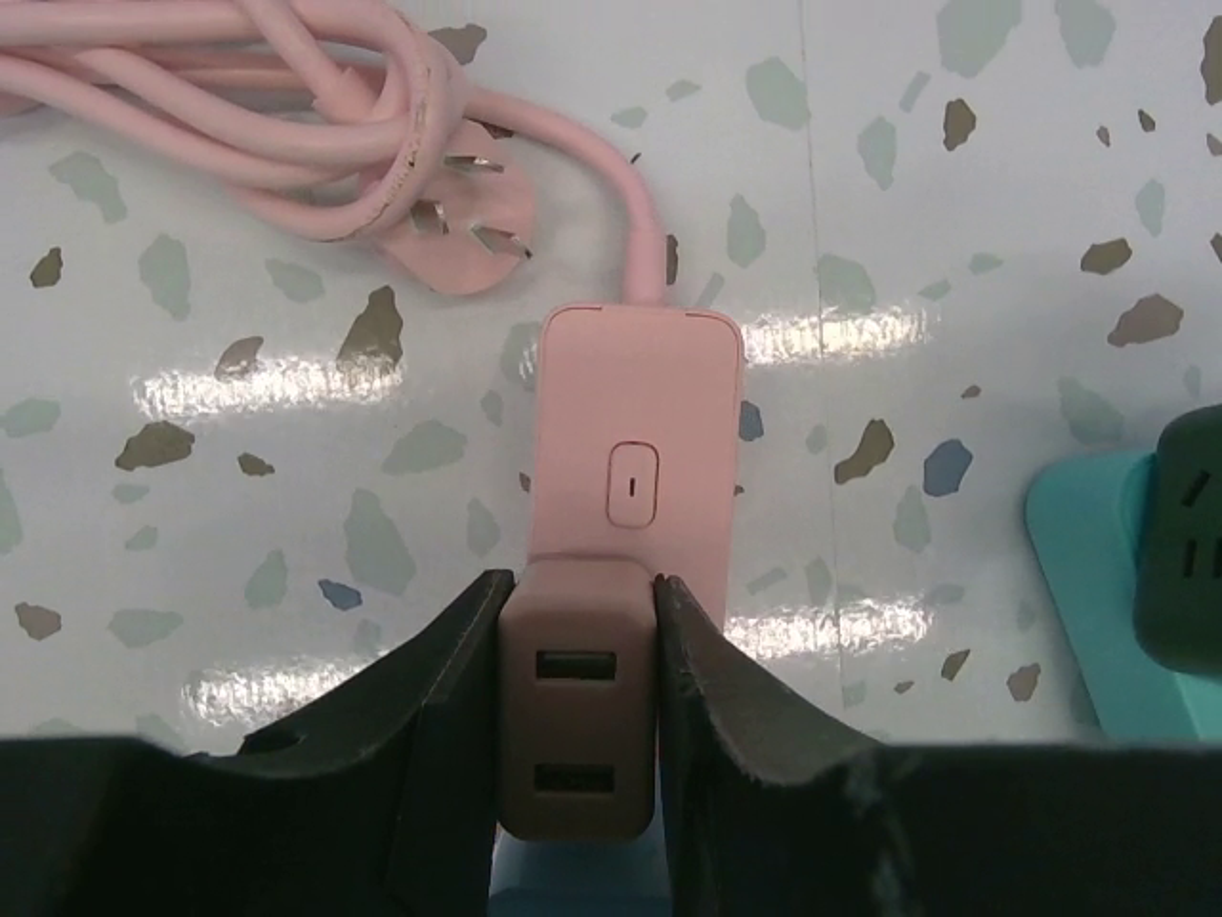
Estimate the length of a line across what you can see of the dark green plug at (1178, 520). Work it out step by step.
Actual size ≈ 5.3 cm
Edge pixels: (1178, 419), (1178, 669)
Size in the image = 669 - 419 = 250 px
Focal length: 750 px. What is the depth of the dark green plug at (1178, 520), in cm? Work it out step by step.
Depth = focal length * actual size / size in the image = 750 * 5.3 / 250 = 15.9 cm
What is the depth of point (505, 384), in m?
0.184
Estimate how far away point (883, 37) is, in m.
0.183
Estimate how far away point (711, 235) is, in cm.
18.4
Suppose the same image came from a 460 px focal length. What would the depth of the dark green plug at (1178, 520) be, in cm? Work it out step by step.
Depth = focal length * actual size / size in the image = 460 * 5.3 / 250 = 9.8 cm
